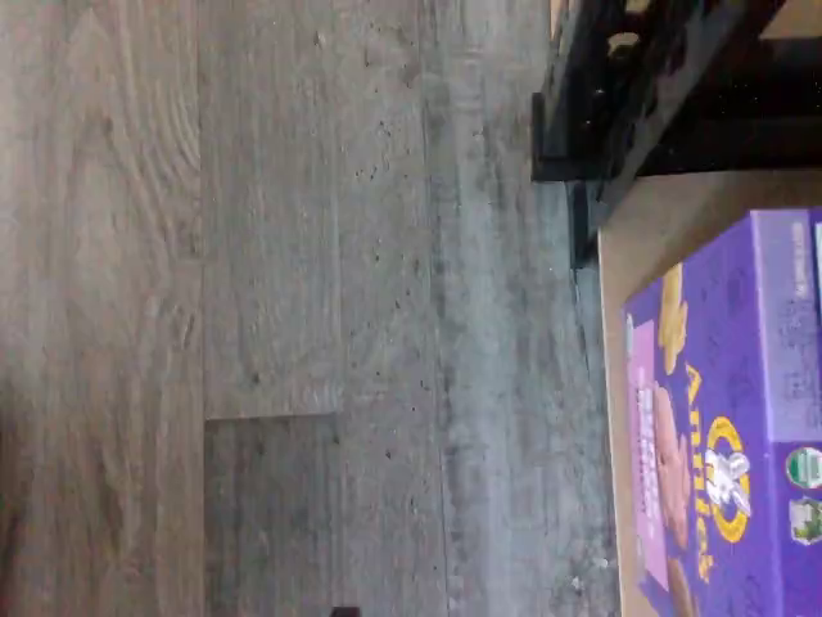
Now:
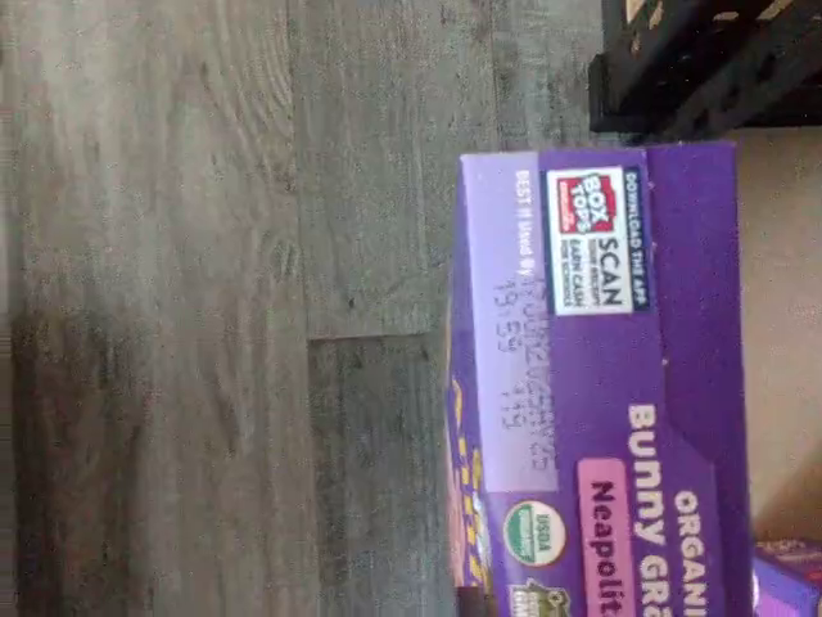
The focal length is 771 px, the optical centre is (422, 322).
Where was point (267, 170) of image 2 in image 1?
[170, 230]
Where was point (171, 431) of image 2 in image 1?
[51, 521]
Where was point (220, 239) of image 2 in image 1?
[115, 307]
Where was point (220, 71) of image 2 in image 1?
[124, 126]
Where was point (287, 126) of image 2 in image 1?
[193, 182]
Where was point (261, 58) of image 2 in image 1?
[168, 110]
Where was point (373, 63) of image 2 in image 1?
[288, 112]
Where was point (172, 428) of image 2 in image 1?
[53, 518]
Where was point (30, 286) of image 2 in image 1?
out of view
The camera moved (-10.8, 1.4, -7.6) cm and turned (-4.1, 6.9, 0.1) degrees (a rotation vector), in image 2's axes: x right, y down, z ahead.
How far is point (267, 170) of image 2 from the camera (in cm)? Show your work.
Same point in image 1: (170, 230)
Lens distortion: small
Without the rotation = (170, 230) rotated by (4.1, -6.9, -0.1) degrees = (59, 168)
Disparity in x = 59 - 267 = -208 px
Pixels from centre = 59 - 422 = -363 px
Depth = (focal length * move right - pixels from centre * move ahead) / disparity = (771 * (-10.8) - (-363) * (-7.6)) / (-208) = (-8326.8 - 2758.8) / (-208) = -11085.6 / (-208) = 53.3 cm
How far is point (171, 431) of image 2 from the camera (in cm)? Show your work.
Same point in image 1: (51, 521)
Lens distortion: small
Without the rotation = (51, 521) rotated by (4.1, -6.9, -0.1) degrees = (-63, 475)
Disparity in x = -63 - 171 = -234 px
Pixels from centre = -63 - 422 = -485 px
Depth = (focal length * move right - pixels from centre * move ahead) / disparity = (771 * (-10.8) - (-485) * (-7.6)) / (-234) = (-8326.8 - 3686) / (-234) = -12012.8 / (-234) = 51.3 cm
